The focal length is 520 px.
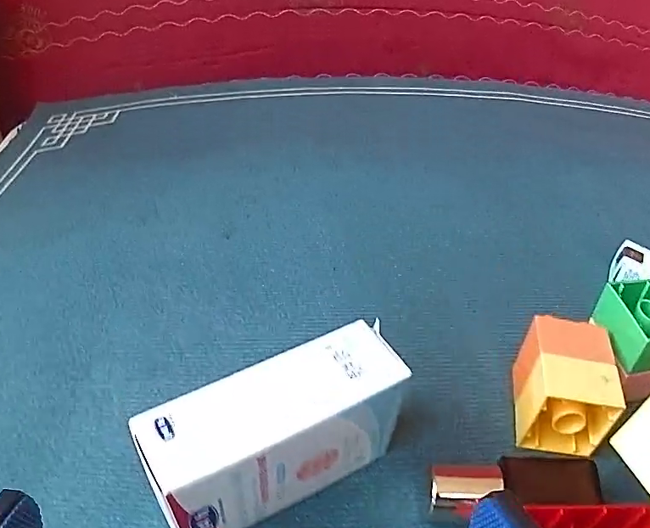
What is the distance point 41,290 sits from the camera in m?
0.23

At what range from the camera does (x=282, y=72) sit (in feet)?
1.75

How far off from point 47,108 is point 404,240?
1.255ft

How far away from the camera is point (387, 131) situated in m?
0.38

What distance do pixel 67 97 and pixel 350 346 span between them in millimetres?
504

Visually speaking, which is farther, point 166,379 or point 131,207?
point 131,207

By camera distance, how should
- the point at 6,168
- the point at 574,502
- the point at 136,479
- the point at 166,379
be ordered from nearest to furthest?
the point at 574,502, the point at 136,479, the point at 166,379, the point at 6,168

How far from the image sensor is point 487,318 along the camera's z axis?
222mm

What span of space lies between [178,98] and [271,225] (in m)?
0.23

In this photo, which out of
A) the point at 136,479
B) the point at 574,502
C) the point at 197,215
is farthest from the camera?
the point at 197,215

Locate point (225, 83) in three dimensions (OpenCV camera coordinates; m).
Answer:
(-0.089, -0.174, 0.472)

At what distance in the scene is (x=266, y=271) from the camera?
0.24 m

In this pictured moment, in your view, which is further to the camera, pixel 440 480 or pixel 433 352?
pixel 433 352

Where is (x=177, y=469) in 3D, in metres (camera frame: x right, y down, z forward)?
(-0.034, 0.048, 0.111)

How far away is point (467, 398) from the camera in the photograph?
187mm

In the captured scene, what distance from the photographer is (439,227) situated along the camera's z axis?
0.906 ft

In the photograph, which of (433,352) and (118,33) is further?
(118,33)

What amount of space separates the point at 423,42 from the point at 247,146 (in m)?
0.30

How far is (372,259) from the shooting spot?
0.25 m

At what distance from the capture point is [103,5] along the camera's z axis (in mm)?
467

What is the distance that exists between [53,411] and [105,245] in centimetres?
11.0

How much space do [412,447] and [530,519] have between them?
0.08 m

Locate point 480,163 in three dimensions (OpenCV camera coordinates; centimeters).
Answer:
(10.7, -7.0, 34.3)
